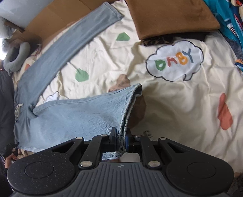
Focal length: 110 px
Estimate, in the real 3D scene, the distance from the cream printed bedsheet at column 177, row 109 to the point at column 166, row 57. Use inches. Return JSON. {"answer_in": 6.3}
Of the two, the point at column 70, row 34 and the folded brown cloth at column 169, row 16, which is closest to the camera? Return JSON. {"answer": "folded brown cloth at column 169, row 16"}
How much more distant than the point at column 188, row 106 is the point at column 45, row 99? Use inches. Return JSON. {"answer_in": 9.7}
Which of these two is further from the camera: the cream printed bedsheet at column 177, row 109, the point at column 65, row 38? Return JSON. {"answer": "point at column 65, row 38"}
